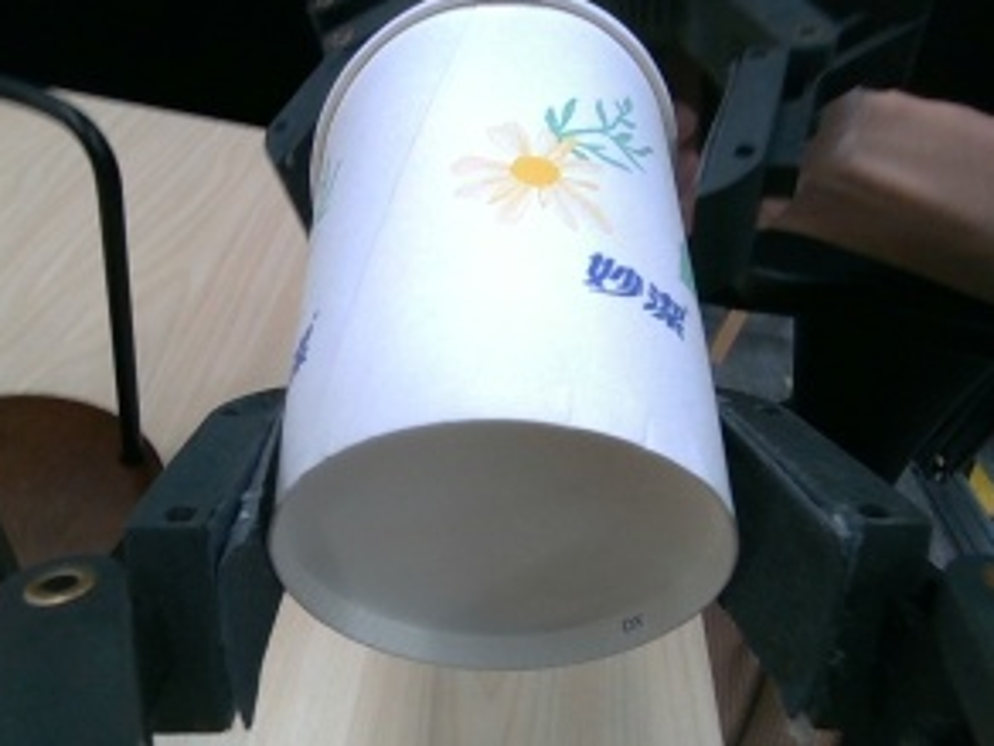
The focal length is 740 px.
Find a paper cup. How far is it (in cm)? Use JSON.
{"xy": [505, 536], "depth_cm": 7.8}
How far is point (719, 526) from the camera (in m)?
0.073
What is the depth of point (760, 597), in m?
0.079
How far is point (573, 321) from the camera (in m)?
0.069
